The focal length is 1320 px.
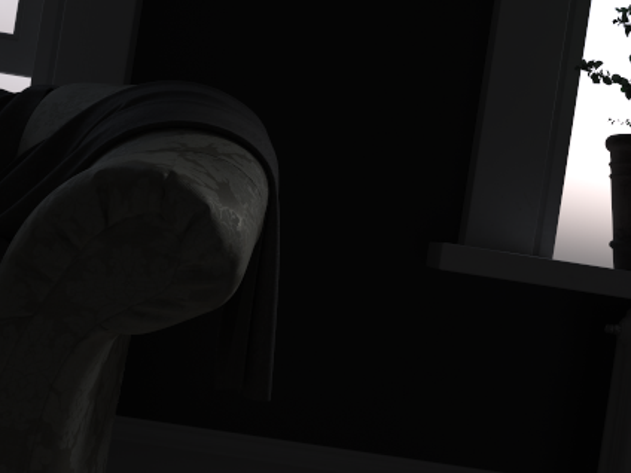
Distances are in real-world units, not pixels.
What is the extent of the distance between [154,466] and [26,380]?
5.60ft

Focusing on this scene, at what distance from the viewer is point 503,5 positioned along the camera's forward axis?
11.2ft

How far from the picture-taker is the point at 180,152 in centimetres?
205

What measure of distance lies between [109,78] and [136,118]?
1133 millimetres

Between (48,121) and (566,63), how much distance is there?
1463 mm

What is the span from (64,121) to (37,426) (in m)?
0.91

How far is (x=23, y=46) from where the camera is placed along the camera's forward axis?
347 cm

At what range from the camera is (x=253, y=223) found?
1986mm

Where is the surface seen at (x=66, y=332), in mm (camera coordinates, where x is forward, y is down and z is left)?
(1855, 134, 349)

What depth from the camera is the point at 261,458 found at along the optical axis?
11.5ft

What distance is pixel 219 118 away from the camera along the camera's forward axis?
89.4 inches

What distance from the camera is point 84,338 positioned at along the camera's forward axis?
6.08ft

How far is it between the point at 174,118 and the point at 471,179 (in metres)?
1.39

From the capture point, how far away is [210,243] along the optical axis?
1843 millimetres

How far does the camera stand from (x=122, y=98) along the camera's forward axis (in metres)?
2.50

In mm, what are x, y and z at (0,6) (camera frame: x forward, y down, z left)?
(3490, -608, 832)

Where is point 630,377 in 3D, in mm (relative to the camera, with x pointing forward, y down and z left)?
(3214, 343, -768)
